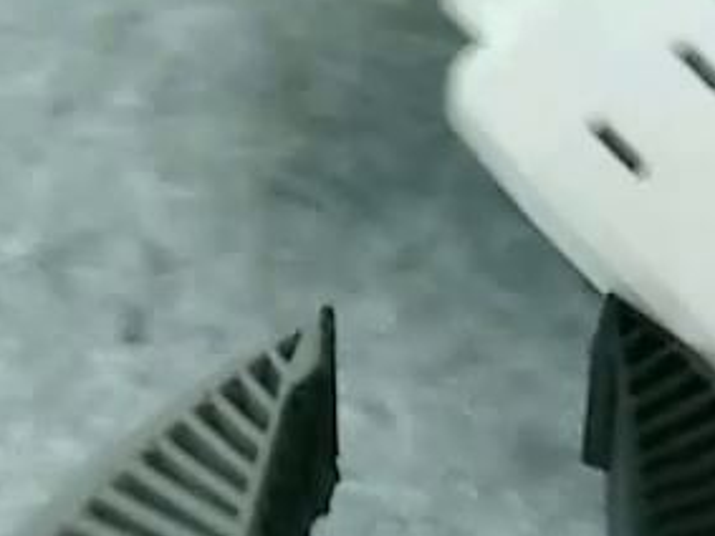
How long would a straight line from point (29, 269) to the white outlet socket seen at (693, 160) be? Don't use digits.
four inches

Depth of the white outlet socket seen at (693, 160) from the viewer? Don't use digits.
four inches

what is distance between point (142, 49) and point (289, 145)
Don't use digits.
one inch

What's the distance to point (289, 145) from the camera position? Don't use digits.
six inches

I'm checking: point (142, 49) further than 2 inches from the camera? Write 1 for yes and 0 for no.
1

Depth estimate for point (557, 527), please. Don't use digits.
six inches

Distance from point (557, 527) to point (367, 190)? Don't use digits.
two inches

